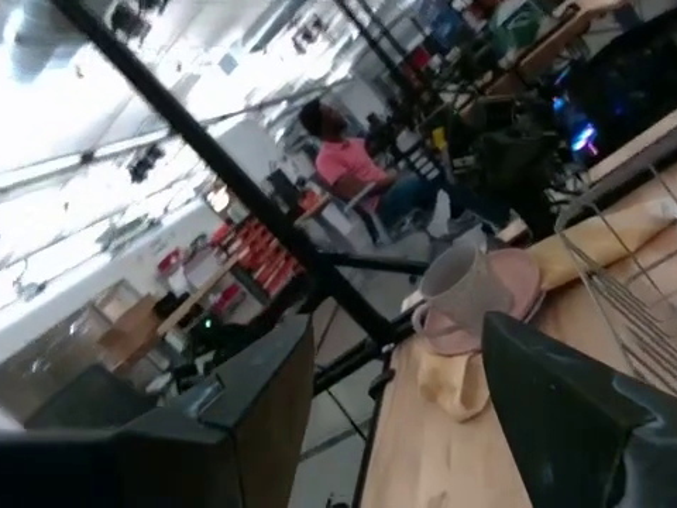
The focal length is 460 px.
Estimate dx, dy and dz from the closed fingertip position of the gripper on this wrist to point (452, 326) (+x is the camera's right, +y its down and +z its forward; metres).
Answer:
(0.148, 0.086, 0.540)

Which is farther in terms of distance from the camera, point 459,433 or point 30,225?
point 30,225

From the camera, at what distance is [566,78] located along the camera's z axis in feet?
8.290

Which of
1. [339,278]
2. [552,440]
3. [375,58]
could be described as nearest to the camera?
[552,440]

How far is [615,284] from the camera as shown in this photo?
512mm

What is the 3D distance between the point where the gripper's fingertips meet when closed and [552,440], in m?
0.041

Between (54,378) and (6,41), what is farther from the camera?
(54,378)

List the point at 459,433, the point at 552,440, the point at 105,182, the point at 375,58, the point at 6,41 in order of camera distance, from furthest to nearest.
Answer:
the point at 105,182
the point at 375,58
the point at 6,41
the point at 459,433
the point at 552,440

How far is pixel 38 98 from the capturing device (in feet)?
12.247

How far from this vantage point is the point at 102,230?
4.453m

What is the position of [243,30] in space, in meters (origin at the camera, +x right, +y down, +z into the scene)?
(-0.857, -2.028, 4.142)

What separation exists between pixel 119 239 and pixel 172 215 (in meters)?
0.554

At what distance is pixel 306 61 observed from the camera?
13.725 feet

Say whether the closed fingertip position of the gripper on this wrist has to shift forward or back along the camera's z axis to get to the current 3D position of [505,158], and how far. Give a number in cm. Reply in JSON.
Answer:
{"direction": "forward", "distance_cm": 46.2}

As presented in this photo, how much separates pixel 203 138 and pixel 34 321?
406.1 centimetres

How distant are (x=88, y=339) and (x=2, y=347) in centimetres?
61.5

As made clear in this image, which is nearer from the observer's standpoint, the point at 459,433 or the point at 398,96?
the point at 459,433

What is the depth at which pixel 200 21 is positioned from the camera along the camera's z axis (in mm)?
3973

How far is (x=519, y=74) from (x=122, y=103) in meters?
3.802

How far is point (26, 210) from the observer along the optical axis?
4.262 metres

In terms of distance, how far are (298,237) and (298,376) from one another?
76.5 centimetres

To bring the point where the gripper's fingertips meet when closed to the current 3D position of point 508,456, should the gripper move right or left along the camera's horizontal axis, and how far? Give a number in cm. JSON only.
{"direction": "right", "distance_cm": 15.6}

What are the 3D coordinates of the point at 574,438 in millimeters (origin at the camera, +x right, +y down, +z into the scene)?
(37, 29, 69)

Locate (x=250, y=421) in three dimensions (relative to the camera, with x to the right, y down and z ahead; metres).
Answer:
(-0.012, 0.022, 0.061)

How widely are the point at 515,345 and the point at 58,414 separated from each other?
365.4 centimetres

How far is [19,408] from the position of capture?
3.701 m

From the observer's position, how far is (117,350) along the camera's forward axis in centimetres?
340.4
